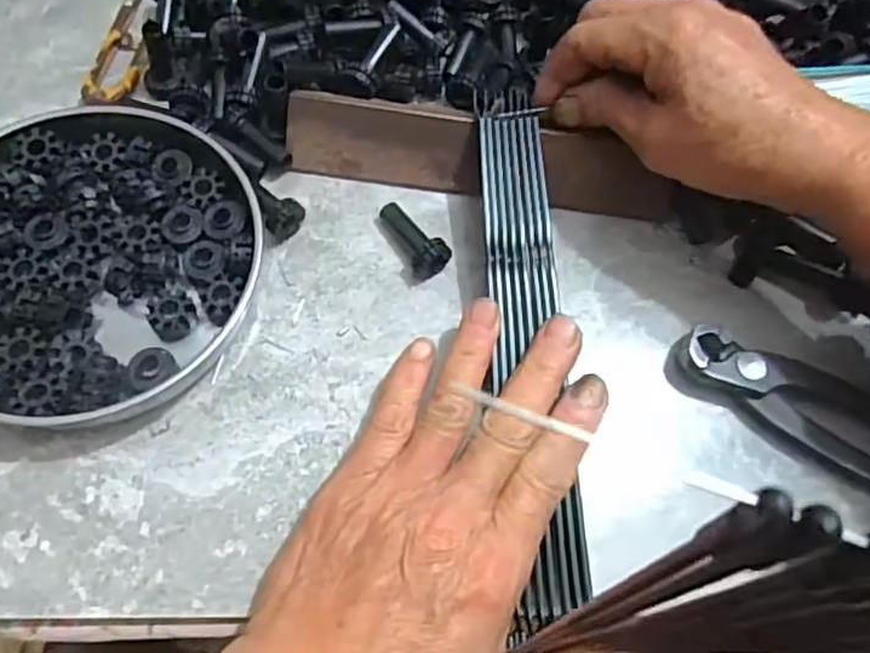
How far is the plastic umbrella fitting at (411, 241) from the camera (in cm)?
32.2
